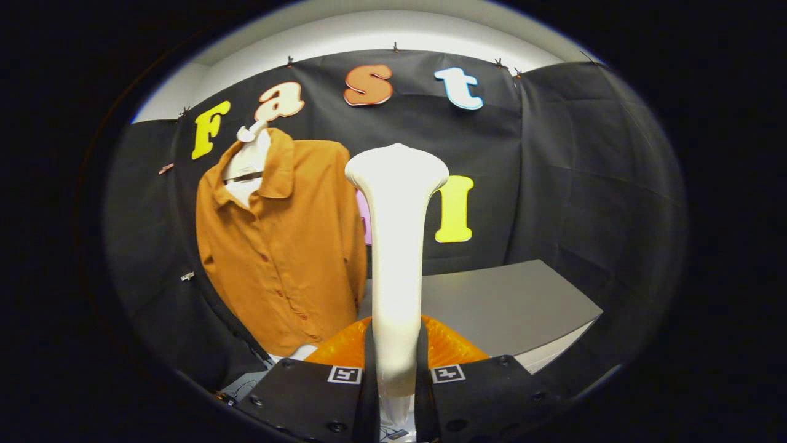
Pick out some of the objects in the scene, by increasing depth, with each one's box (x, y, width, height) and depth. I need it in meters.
- orange button-up shirt: [196, 128, 170, 228]; 0.353 m
- yellow letter: [255, 81, 50, 41]; 0.555 m
- black curtain: [175, 50, 346, 225]; 0.707 m
- yellow letter: [435, 175, 39, 68]; 0.819 m

